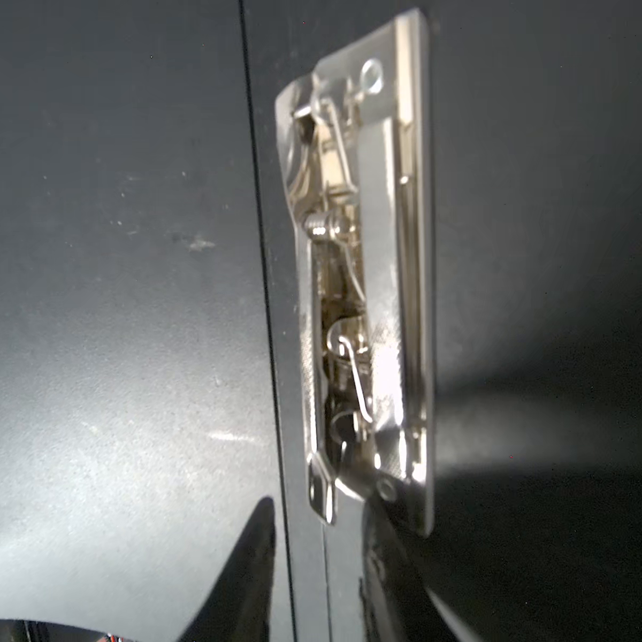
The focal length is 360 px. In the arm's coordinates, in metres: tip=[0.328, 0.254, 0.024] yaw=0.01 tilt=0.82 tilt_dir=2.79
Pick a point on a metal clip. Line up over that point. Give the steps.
Metal clip: at (353, 150)
Where the gripper would land: (326, 510)
Offset right in the image: about 0.007 m
Offset up in the image: about 0.085 m
Image right, in the arm's axes = (cos(yaw), sin(yaw)) = (cos(0.01), sin(0.01)) = (1.000, 0.010)
Image up, in the arm's axes = (-sin(yaw), cos(yaw)) = (-0.010, 1.000)
Move = offset right * image right + offset up * image up = 0.007 * (1.000, 0.010) + 0.085 * (-0.010, 1.000) = (0.006, 0.085) m
New position = tip + move = (0.328, 0.254) + (0.006, 0.085) = (0.334, 0.339) m
Length of the move = sqrt(0.006^2 + 0.085^2) = 0.085 m
Lined up to begin with (within 0.02 m)? 0.085 >= 0.02, so no
